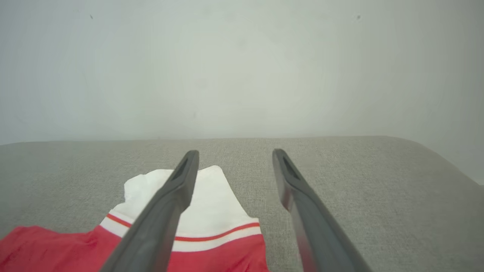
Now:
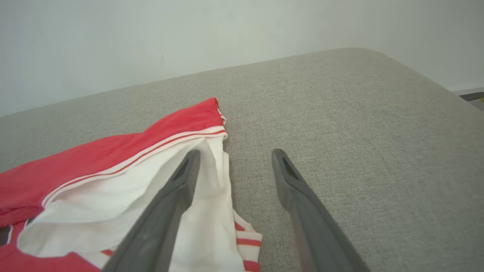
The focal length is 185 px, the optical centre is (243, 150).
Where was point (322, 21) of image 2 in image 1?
[364, 104]
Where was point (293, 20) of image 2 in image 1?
[335, 100]
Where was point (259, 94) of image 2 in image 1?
hidden
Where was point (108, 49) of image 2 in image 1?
[146, 97]
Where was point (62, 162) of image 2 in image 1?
[64, 257]
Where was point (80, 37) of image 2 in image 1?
[123, 83]
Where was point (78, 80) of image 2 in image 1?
[110, 119]
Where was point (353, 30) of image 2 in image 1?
[395, 117]
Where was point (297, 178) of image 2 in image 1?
on the gripper
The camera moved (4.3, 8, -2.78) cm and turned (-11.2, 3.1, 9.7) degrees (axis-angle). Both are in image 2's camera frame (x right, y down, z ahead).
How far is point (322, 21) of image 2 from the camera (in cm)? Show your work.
Same point in image 1: (364, 104)
Lens distortion: small
Corrected for the turn = (364, 104) rotated by (11.2, -3.1, -9.7) degrees = (346, 45)
Disparity in x = 346 − 322 = 24 px
Pixels from centre = 346 − 243 = 103 px
Depth = (focal length × move right − pixels from centre × move ahead) / disparity = (185 × 4.3 − 103 × (-2.78)) / 24 = (795.5 − (-286.34)) / 24 = 1081.84 / 24 = 45.1 cm
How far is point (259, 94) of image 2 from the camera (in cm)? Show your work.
Same point in image 1: hidden, so can't triangulate
Depth by eye ≈ 25.5 cm
